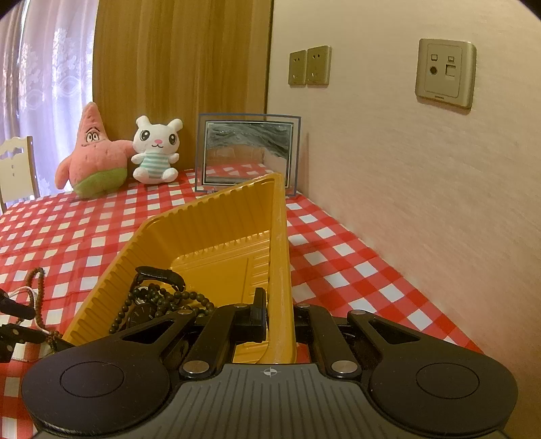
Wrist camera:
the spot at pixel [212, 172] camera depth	52.3 centimetres
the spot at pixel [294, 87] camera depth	53.9 centimetres
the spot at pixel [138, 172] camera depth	53.8 centimetres
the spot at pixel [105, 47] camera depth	42.3 centimetres
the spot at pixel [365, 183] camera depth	39.0 centimetres
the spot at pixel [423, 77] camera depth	22.9 centimetres
